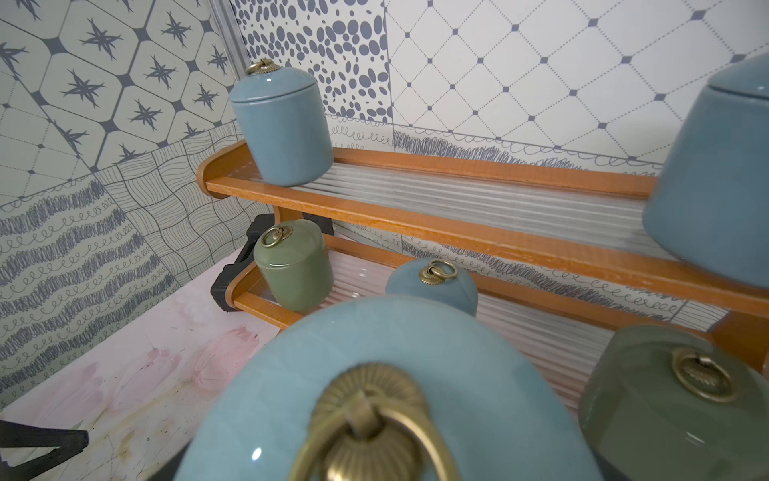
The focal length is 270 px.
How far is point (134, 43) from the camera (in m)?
0.47
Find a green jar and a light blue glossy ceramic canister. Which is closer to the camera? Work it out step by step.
Green jar: pixel (289, 249), depth ≈ 27.6 cm
Light blue glossy ceramic canister: pixel (276, 95), depth ≈ 20.8 cm
Compare the depths: 20.8 < 27.6
Answer: light blue glossy ceramic canister
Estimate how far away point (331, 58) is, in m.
0.46
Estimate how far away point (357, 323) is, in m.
0.07
